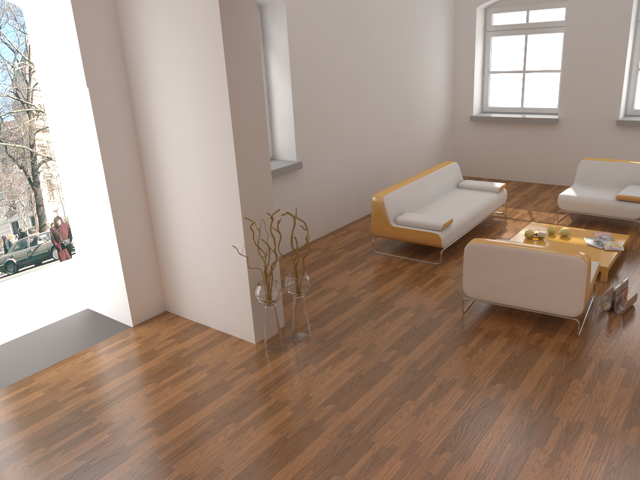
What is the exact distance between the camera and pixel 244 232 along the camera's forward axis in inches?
160

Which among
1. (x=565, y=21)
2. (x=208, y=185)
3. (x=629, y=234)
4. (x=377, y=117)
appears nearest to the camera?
(x=208, y=185)

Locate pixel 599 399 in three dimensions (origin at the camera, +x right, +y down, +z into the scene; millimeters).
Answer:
(1746, 995, 3468)

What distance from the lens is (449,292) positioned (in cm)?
504

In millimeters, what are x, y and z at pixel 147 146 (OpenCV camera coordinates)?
(-1385, -752, 4460)

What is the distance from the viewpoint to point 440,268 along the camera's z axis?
559cm

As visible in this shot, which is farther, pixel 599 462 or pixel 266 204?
pixel 266 204

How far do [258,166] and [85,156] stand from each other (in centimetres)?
147

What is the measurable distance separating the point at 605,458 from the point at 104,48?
14.0 ft

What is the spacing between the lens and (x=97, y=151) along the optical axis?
14.1 ft

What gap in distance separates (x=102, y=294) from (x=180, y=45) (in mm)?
2331

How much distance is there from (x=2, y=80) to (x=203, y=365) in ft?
12.3

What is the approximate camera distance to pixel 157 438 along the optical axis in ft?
11.0

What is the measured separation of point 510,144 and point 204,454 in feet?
23.3

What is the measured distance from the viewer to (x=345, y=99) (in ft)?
21.9

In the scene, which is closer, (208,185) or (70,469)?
(70,469)

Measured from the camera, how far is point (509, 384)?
3.67 meters

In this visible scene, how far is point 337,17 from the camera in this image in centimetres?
630

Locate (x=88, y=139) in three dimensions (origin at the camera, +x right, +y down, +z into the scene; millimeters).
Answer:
(-1804, -786, 4319)

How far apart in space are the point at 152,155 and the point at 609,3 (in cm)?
638

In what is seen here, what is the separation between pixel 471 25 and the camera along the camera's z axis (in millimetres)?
8474

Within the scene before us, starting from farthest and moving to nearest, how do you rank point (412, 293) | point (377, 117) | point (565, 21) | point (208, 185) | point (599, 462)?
point (565, 21)
point (377, 117)
point (412, 293)
point (208, 185)
point (599, 462)

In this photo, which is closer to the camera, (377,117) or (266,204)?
(266,204)
